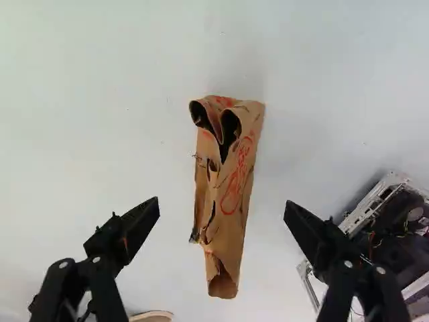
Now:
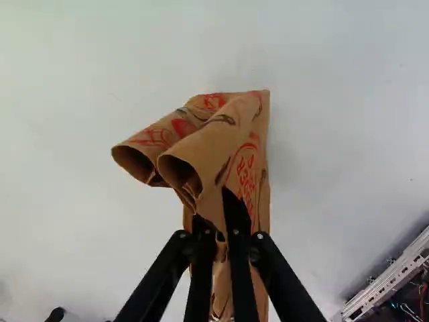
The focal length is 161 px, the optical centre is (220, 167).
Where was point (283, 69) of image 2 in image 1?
[252, 32]
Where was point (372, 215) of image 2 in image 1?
[331, 176]
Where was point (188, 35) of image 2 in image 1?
out of view
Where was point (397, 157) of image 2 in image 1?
[354, 123]
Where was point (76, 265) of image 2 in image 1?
[53, 249]
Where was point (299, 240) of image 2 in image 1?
[270, 203]
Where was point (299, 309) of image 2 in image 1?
on the gripper
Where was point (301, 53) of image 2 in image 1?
[269, 15]
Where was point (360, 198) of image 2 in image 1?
[321, 161]
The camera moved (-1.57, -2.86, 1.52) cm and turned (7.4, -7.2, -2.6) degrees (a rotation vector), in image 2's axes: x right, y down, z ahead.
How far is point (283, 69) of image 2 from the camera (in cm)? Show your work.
In image 1: (252, 32)
Lens distortion: small
With the camera's turn undone = (252, 32) rotated by (-7.4, 7.2, 2.6) degrees = (275, 62)
Parallax in x = 275 - 283 = -8 px, too small to triangulate
Depth ~ 42.6 cm
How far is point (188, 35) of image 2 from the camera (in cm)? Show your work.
In image 1: out of view, so can't triangulate
Depth ~ 43.6 cm
